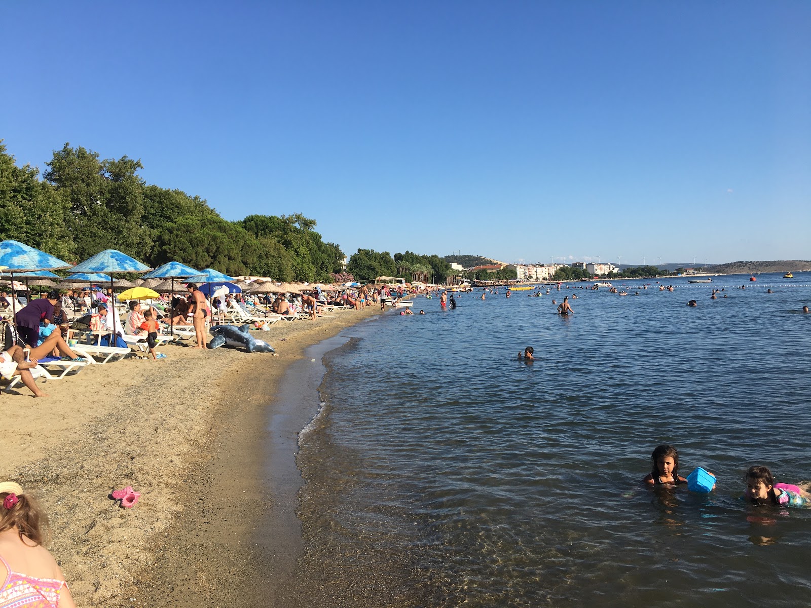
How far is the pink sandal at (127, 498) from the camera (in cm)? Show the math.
Opposite edges: (114, 490), (132, 507)
True size ≈ 26.6 cm
Size in pixels = √((132 − 114)² + (507 − 490)²) = 25 px
Focal length ≈ 510 px
Depth = focal length × true size ÷ size in pixels = 510 × 26.6 ÷ 25 = 542.6 cm
